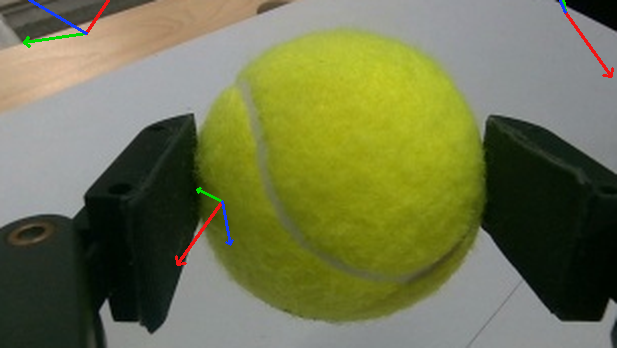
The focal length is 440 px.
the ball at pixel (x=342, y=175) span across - 0.07 m
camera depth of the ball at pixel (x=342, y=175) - 0.09 m
